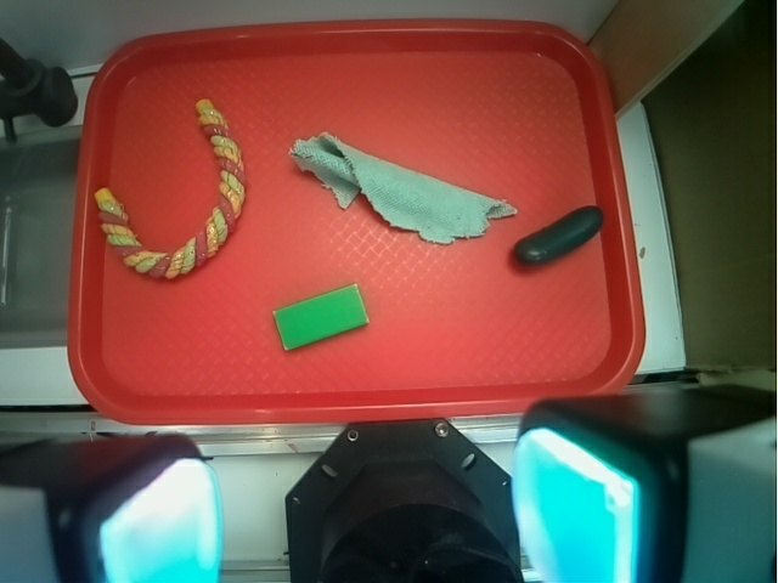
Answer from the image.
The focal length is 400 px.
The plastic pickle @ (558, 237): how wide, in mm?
24 mm.

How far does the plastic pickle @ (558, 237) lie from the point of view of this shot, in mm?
286 mm.

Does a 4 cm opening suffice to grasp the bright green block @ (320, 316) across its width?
Yes.

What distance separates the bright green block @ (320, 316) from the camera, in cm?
28.0 cm.

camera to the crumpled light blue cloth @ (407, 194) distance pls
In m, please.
0.290 m.

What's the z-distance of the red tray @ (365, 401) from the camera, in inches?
10.9 in.

